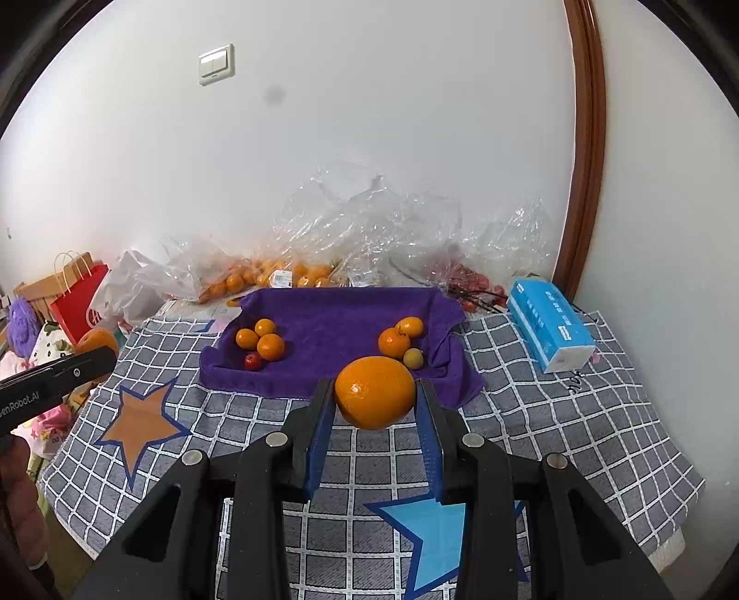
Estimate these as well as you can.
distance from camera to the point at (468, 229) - 56.9 cm
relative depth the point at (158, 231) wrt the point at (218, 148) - 10.7 cm
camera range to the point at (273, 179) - 53.0 cm
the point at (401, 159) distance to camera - 50.5 cm
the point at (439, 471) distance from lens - 6.9 cm
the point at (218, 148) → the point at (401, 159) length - 40.0 cm
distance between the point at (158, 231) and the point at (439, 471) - 84.2 cm
